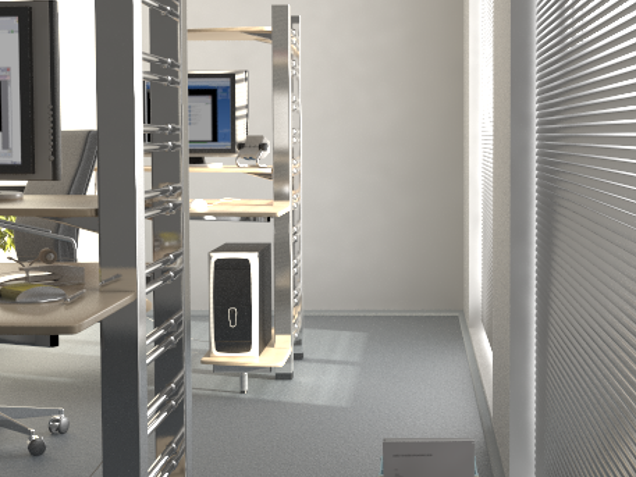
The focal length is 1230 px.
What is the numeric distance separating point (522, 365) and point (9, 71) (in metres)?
1.60

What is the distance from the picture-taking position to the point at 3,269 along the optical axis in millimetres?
2793

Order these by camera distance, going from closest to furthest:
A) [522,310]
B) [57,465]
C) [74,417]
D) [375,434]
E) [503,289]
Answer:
1. [522,310]
2. [503,289]
3. [57,465]
4. [375,434]
5. [74,417]

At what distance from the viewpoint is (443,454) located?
2883 mm

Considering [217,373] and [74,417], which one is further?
[217,373]

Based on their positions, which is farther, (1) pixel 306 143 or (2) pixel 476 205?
(1) pixel 306 143

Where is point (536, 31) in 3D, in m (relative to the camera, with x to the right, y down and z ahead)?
(0.60, -0.57, 3.32)

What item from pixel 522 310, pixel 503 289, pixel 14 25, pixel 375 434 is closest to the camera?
pixel 14 25

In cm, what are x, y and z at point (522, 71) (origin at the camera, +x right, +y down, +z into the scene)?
(56, -46, 333)

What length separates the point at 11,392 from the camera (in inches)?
199

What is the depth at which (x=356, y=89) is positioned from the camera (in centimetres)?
695

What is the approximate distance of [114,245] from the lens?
7.78ft

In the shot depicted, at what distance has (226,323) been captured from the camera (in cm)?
496

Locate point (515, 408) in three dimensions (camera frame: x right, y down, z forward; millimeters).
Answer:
(549, 471, 3410)

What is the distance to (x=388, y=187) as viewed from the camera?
6.98m

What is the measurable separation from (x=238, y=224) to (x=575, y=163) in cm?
466

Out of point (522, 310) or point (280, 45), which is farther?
point (280, 45)

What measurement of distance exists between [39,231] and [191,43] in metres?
3.21

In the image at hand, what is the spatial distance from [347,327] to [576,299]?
13.7 ft

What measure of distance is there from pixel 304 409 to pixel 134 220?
2.41 m

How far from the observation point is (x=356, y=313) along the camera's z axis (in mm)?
7031

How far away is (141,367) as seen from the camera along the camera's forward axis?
2411 mm

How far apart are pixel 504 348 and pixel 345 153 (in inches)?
138
